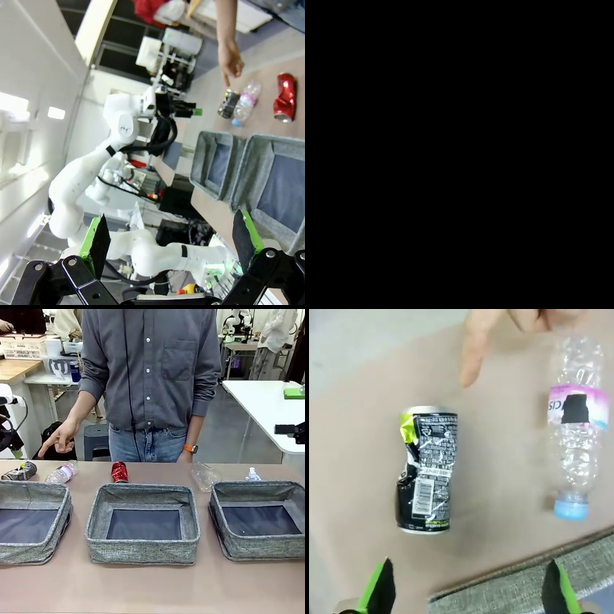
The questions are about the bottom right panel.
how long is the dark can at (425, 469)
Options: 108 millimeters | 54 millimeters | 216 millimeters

108 millimeters

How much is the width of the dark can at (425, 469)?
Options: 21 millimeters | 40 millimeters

40 millimeters

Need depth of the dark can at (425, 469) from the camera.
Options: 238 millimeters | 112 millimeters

238 millimeters

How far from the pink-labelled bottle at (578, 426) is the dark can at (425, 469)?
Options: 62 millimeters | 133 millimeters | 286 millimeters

133 millimeters

